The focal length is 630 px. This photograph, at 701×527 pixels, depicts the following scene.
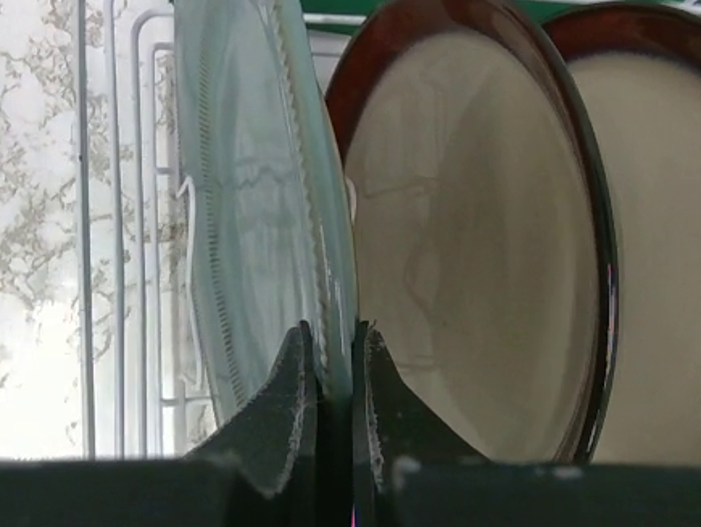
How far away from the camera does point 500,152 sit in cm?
19.5

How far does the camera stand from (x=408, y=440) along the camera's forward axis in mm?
83

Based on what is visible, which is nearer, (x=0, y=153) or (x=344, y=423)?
(x=344, y=423)

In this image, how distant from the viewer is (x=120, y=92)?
1.050 ft

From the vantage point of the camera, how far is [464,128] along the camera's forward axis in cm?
21.0

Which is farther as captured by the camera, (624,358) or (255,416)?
(624,358)

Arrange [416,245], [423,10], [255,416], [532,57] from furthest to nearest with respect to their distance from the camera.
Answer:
[416,245]
[423,10]
[532,57]
[255,416]

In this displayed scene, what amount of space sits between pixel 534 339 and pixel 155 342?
0.204m

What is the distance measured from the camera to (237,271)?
0.783 feet

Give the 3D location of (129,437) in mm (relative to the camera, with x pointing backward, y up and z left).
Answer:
(-312, -87, 110)

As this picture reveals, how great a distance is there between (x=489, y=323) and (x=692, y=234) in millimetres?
74

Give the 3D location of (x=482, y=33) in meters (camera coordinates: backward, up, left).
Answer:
(-0.195, 0.072, -0.041)

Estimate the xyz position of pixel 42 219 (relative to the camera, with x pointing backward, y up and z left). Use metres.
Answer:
(-0.309, 0.022, 0.152)

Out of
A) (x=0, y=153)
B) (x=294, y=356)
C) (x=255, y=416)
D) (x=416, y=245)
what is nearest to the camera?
(x=255, y=416)

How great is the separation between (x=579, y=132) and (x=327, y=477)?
0.104 meters

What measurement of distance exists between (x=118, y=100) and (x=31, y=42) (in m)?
0.051

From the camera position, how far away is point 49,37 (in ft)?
1.029

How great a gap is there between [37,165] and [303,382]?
0.259m

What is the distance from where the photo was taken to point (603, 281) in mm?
150

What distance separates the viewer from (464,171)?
21.3cm

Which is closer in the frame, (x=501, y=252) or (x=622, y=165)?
(x=501, y=252)

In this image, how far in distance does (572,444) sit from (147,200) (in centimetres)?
23.8

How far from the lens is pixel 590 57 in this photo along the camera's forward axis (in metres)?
0.235
